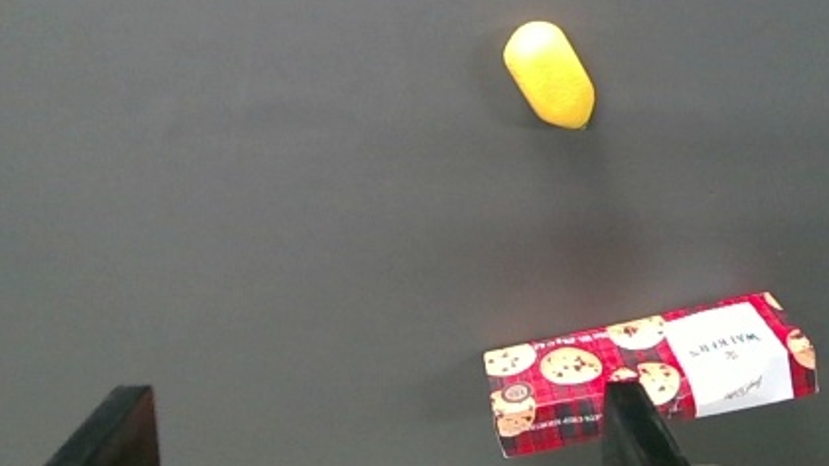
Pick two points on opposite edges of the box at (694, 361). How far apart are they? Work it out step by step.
True size ≈ 23.6 cm
Opposite edges: (492, 404), (807, 338)
Size in pixels = √((807 - 492)² + (404 - 338)²) = 322 px
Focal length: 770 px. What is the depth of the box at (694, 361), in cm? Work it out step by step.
Distance from the camera = focal length · true size / size in pixels = 770 · 23.6 / 322 = 56.4 cm
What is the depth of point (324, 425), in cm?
65.5
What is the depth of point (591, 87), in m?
0.560
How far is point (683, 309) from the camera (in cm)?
62.1
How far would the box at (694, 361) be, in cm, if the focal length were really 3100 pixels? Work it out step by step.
Distance from the camera = focal length · true size / size in pixels = 3100 · 23.6 / 322 = 227.2 cm
